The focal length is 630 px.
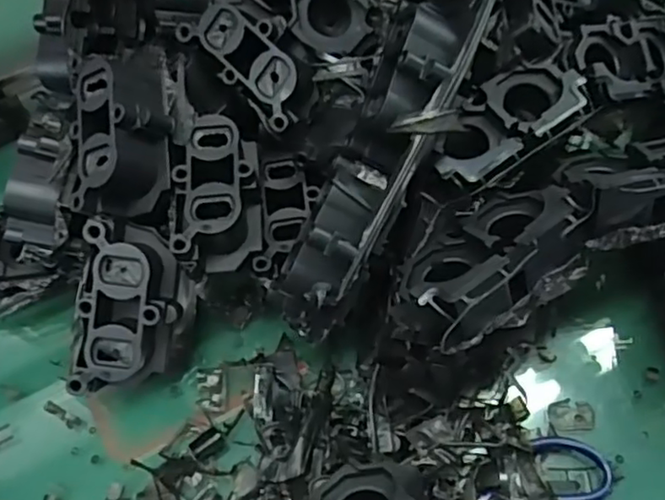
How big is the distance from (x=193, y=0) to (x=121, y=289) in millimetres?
211

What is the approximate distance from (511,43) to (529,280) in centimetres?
14.5

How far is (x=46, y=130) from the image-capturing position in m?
0.384

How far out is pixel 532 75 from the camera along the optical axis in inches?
15.23

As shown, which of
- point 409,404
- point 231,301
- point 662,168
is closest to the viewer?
point 662,168

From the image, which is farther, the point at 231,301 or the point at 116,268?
the point at 231,301

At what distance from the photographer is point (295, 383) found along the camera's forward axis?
0.379m

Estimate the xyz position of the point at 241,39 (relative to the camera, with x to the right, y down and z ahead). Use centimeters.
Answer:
(-5.7, -13.3, 39.6)

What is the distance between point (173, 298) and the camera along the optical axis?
388mm

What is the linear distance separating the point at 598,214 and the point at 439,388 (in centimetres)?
13.2

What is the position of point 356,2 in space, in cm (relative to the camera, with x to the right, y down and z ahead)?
(1.5, -15.1, 38.3)

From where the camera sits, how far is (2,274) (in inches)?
16.04

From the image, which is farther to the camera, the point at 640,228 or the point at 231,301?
the point at 231,301

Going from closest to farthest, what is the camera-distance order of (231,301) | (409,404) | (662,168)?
1. (662,168)
2. (409,404)
3. (231,301)

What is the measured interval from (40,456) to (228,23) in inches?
11.59

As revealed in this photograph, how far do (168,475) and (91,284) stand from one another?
12.1 cm

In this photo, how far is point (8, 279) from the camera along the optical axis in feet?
1.334

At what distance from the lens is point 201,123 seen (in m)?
0.376

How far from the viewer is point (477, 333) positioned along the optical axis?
32.0 cm

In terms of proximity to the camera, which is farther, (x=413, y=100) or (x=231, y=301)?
(x=231, y=301)

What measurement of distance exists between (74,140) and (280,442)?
0.704 feet

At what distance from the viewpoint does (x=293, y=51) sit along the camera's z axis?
41.8 centimetres

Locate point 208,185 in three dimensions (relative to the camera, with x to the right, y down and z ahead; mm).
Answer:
(-71, -37, 360)
